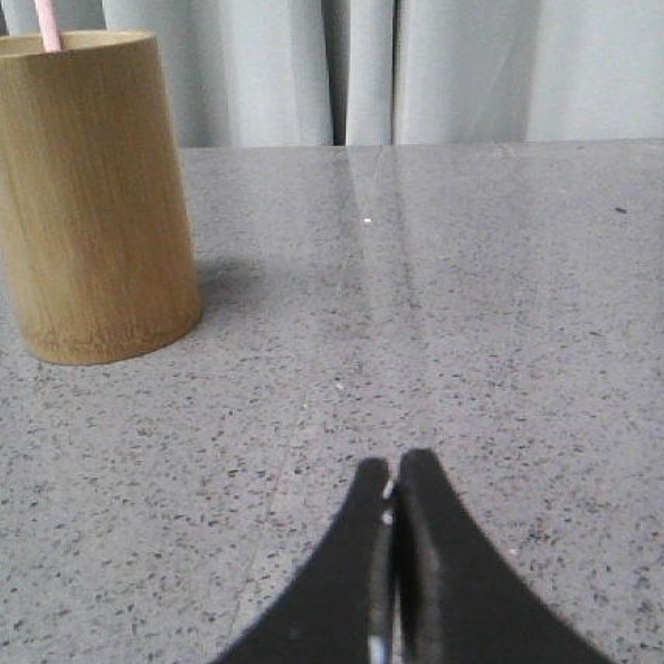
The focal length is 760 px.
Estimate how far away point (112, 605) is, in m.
0.208
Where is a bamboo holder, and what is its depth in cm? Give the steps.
Position in the image: (67, 131)
Endpoints: (50, 52), (106, 361)
Span in the image = sqrt((106 - 50)^2 + (361 - 52)^2) = 314 px
Real span ≈ 12.5 cm
Depth = focal length * real span / span in the image = 760 * 12.5 / 314 = 30.3 cm
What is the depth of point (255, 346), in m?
0.339
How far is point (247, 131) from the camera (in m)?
0.692
